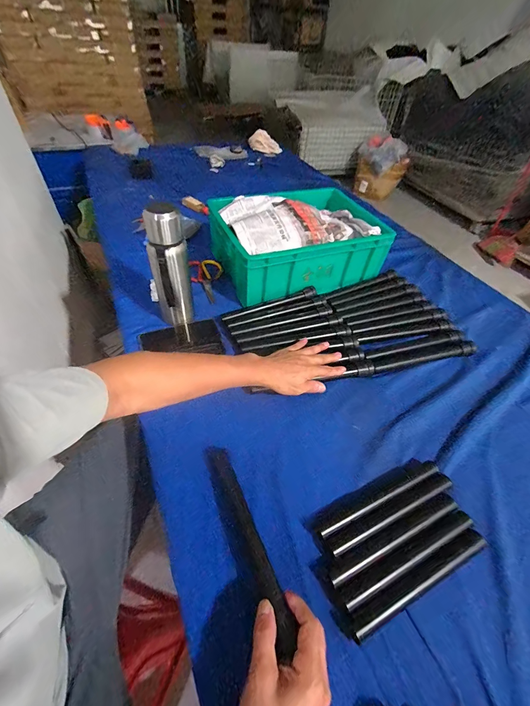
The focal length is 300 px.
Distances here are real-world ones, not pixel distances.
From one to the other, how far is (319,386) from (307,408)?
0.047 metres

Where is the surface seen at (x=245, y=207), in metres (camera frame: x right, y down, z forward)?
(-0.051, -0.376, 0.770)

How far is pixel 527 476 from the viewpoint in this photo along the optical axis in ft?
1.639

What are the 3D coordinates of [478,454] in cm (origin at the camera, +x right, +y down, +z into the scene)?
(36.6, 17.4, 51.2)

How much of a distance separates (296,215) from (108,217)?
0.839 m

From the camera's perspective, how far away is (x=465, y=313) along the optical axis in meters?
0.775

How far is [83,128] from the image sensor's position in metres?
1.432

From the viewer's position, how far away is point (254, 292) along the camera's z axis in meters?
0.683

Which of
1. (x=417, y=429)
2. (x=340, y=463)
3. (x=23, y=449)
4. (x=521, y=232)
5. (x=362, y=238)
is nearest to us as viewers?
(x=23, y=449)

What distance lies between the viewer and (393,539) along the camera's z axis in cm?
40.0

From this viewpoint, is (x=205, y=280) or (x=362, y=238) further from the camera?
(x=205, y=280)

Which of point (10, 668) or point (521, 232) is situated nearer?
point (10, 668)

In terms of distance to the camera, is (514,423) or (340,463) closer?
(340,463)

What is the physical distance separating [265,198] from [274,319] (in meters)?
0.345

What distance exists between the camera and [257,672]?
11.09 inches

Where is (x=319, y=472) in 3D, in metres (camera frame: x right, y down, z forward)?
(0.087, 0.191, 0.475)

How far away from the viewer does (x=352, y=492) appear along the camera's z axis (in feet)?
1.474

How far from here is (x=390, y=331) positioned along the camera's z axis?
2.230 feet

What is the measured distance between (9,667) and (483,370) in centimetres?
80.6

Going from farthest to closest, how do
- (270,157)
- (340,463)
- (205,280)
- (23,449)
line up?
(270,157) → (205,280) → (340,463) → (23,449)

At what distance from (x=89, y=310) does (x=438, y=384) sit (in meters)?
1.388

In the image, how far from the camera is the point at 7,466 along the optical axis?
0.227m

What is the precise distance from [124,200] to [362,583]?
1.361 m
